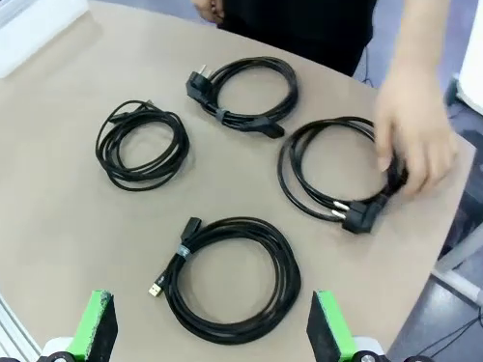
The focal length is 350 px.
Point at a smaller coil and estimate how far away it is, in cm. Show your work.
Position in the image: (107, 152)
Endpoints: (121, 187), (159, 109)
Span in pixels = √((159 - 121)² + (187 - 109)²) = 87 px
Actual span ≈ 13.1 cm
Depth = focal length × actual span / span in pixels = 350 × 13.1 / 87 = 52.7 cm
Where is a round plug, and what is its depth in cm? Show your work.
Position in the image: (200, 87)
Endpoints: (186, 91), (210, 82)
Span in pixels = √((210 - 186)² + (91 - 82)²) = 26 px
Actual span ≈ 3.9 cm
Depth = focal length × actual span / span in pixels = 350 × 3.9 / 26 = 52.5 cm
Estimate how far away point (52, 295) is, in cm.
44.3
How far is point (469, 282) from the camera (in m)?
1.07
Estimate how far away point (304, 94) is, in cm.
49.7
